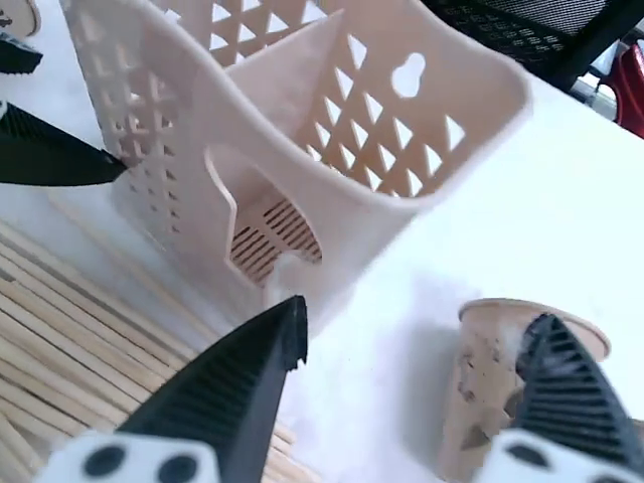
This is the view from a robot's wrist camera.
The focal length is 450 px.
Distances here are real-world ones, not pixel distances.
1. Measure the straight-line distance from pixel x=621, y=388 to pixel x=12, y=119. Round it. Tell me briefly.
The distance separating pixel x=621, y=388 and pixel x=12, y=119 is roughly 36 cm.
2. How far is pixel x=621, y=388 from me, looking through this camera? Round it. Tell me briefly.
The scene depth at pixel x=621, y=388 is 30 cm.
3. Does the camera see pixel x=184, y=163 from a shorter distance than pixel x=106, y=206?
Yes.
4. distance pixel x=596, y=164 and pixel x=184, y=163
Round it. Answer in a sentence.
The real-world distance between pixel x=596, y=164 and pixel x=184, y=163 is approximately 36 cm.
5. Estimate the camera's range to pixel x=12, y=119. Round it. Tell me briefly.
The image puts pixel x=12, y=119 at a depth of 16 cm.
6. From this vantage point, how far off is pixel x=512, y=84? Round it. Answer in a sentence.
In this image, the depth of pixel x=512, y=84 is roughly 16 cm.
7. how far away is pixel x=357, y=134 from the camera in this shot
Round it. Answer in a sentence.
Seen from the camera, pixel x=357, y=134 lies at a depth of 25 cm.
